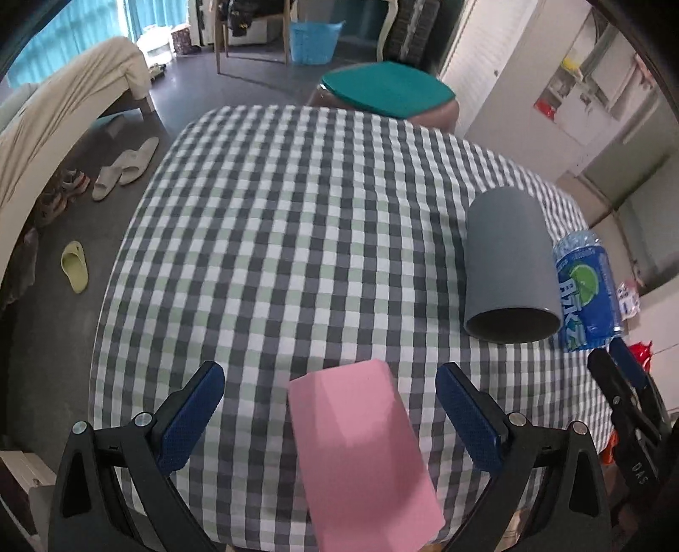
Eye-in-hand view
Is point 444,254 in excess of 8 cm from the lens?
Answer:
yes
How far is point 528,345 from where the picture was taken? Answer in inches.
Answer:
about 6.9 in
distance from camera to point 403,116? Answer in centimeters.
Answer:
about 33.2 cm
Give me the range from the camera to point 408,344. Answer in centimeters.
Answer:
about 16.3 cm
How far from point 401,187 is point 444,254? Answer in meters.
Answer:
about 0.070 m
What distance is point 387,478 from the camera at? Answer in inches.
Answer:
about 3.6 in
